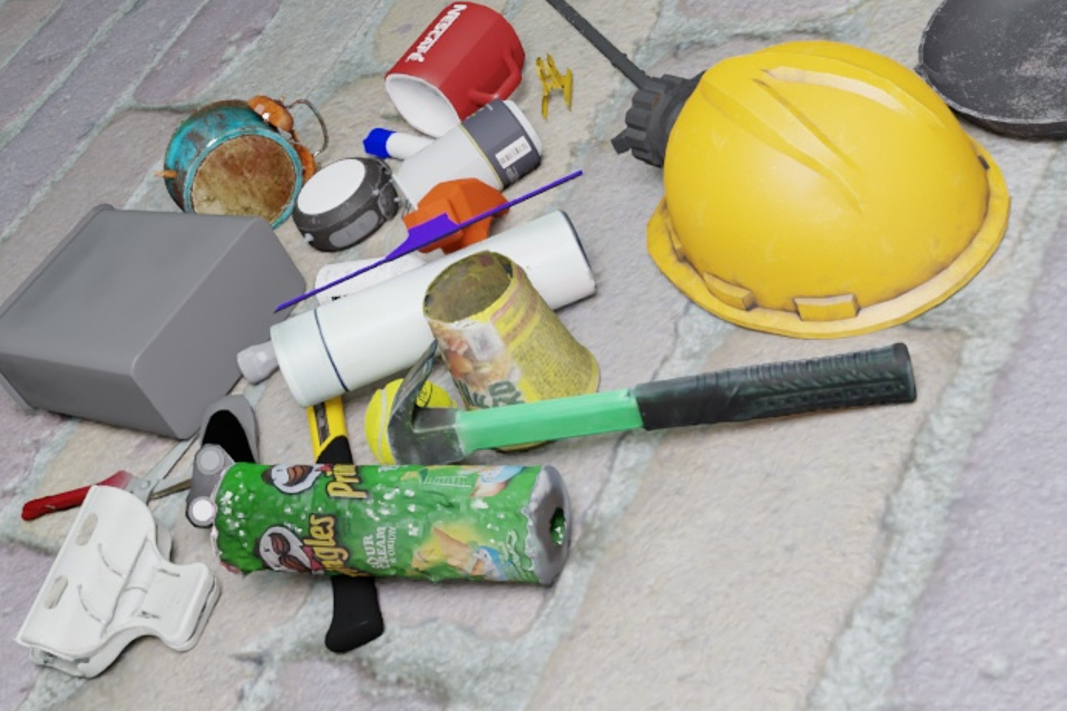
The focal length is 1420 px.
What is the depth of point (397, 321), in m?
0.981
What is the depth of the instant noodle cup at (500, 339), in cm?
94.3
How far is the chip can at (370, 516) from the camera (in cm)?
88.3
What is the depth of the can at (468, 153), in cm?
115.7
